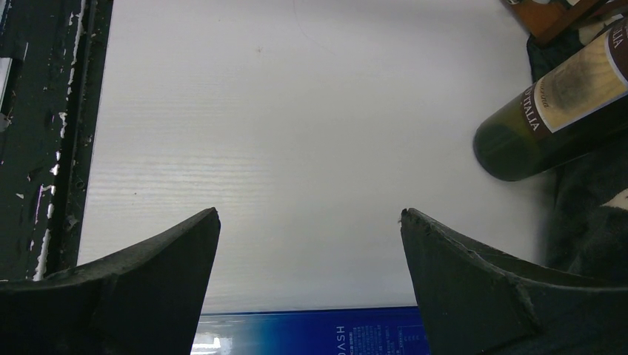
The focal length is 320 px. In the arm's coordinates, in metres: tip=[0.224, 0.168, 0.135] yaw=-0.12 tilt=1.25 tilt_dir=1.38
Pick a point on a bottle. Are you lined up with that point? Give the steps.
Bottle: pixel (566, 117)
Where the gripper would land if lowered vertically: (277, 251)
Offset right in the picture ≈ 0.208 m
Offset up in the picture ≈ 0.094 m
Picture right, in the arm's axes = (cos(yaw), sin(yaw)) = (cos(-0.12), sin(-0.12)) = (0.993, -0.120)
Picture up, in the arm's axes = (-sin(yaw), cos(yaw)) = (0.120, 0.993)
Move = offset right × picture right + offset up × picture up = 0.208 × (0.993, -0.120) + 0.094 × (0.120, 0.993) = (0.218, 0.068) m
Goal = tip + move = (0.224, 0.168) + (0.218, 0.068) = (0.442, 0.236) m
Distance to move = √(0.218² + 0.068²) = 0.228 m
Lined up (within 0.02 m)? 0.228 ≥ 0.02, so no
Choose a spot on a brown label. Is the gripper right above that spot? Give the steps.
Brown label: pixel (585, 84)
Where the gripper would land if lowered vertically: (277, 251)
Offset right in the picture ≈ 0.202 m
Offset up in the picture ≈ 0.106 m
Picture right, in the arm's axes = (cos(yaw), sin(yaw)) = (cos(-0.12), sin(-0.12)) = (0.993, -0.120)
Picture up, in the arm's axes = (-sin(yaw), cos(yaw)) = (0.120, 0.993)
Move = offset right × picture right + offset up × picture up = 0.202 × (0.993, -0.120) + 0.106 × (0.120, 0.993) = (0.213, 0.081) m
Goal = tip + move = (0.224, 0.168) + (0.213, 0.081) = (0.437, 0.249) m
Distance to move = √(0.213² + 0.081²) = 0.228 m
Lined up (within 0.02 m)? 0.228 ≥ 0.02, so no
